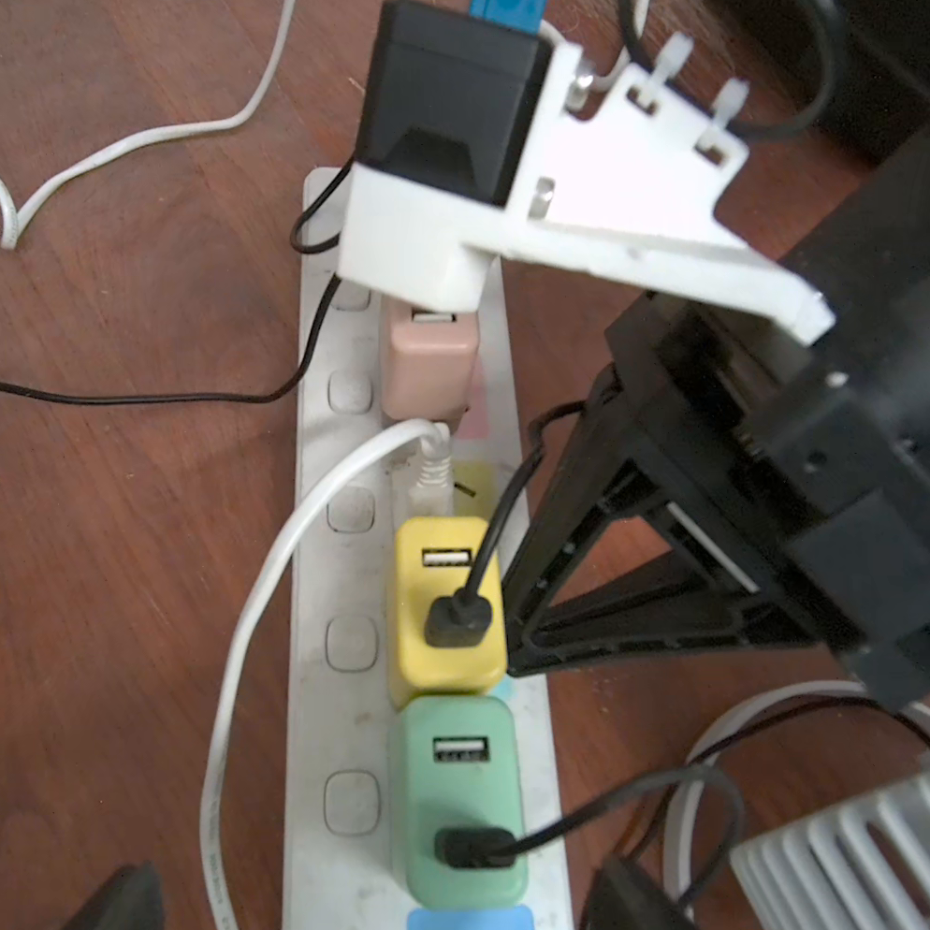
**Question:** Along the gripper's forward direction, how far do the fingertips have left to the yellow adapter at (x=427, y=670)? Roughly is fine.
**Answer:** 5 centimeters or so.

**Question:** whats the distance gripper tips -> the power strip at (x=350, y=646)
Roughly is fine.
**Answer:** About 9 centimeters from the power strip at (x=350, y=646).

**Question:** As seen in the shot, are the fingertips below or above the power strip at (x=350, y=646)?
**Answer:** In the shot, the fingertips are below the power strip at (x=350, y=646).

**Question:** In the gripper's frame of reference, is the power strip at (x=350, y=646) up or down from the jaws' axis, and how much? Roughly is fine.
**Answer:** You'd move 3 centimeters down.

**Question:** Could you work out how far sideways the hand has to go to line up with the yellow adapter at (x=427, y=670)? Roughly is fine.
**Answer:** Roughly 1 centimeter right.

